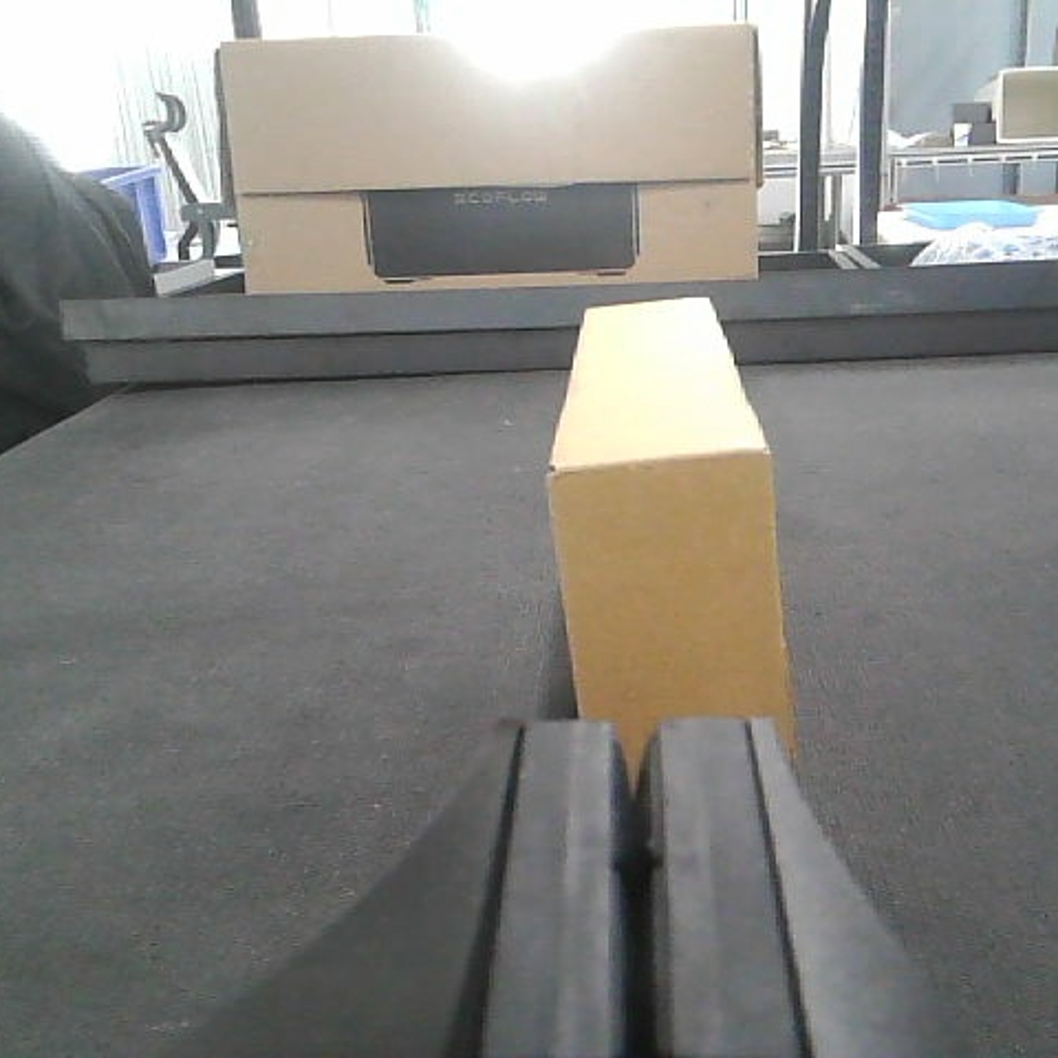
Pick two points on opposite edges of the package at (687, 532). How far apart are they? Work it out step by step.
Actual size ≈ 5.3 cm
Edges: (557, 546), (776, 524)
Apparent size = √((776 - 557)² + (546 - 524)²) = 220 px
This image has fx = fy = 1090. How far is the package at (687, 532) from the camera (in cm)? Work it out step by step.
Depth = focal length · actual size / apparent size = 1090 · 5.3 / 220 = 26.3 cm
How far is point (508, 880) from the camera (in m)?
0.088
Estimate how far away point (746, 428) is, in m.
0.266
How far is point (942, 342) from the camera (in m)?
0.993
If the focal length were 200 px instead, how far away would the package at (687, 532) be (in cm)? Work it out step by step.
Depth = focal length · actual size / apparent size = 200 · 5.3 / 220 = 4.8 cm
